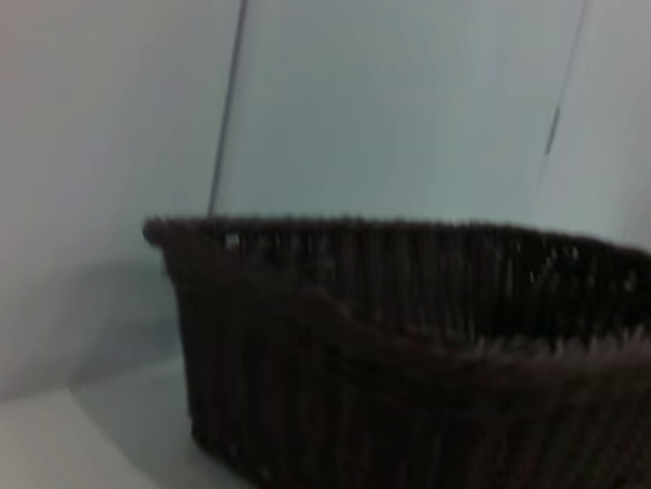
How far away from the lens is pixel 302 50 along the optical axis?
0.596 meters

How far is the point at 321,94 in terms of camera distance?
0.621m

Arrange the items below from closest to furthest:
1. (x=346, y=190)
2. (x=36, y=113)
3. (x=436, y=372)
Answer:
(x=436, y=372), (x=36, y=113), (x=346, y=190)

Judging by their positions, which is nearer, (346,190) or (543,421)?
(543,421)

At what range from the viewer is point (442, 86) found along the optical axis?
719mm

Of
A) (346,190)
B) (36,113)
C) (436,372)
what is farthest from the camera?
(346,190)

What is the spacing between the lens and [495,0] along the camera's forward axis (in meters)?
0.734

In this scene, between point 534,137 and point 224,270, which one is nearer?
point 224,270

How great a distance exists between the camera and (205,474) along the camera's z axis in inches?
18.82

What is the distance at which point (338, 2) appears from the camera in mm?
606

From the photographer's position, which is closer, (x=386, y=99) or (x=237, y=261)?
(x=237, y=261)

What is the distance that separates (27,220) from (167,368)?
16.1cm

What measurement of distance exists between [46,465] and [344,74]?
339 mm

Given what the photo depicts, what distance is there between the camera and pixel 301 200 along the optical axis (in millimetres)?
640

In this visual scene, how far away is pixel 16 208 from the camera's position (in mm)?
481

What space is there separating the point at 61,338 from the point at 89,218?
0.078 m

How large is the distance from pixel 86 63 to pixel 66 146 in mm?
48

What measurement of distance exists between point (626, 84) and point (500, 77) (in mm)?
235

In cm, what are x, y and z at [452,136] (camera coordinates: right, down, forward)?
(10.8, -9.3, 75.0)

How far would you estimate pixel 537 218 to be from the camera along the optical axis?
0.889 metres

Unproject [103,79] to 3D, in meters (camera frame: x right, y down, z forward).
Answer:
(-0.129, -0.096, 0.498)

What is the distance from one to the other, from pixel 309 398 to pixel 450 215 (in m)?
0.402

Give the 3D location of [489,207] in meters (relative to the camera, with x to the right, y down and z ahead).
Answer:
(0.154, -0.035, 0.825)
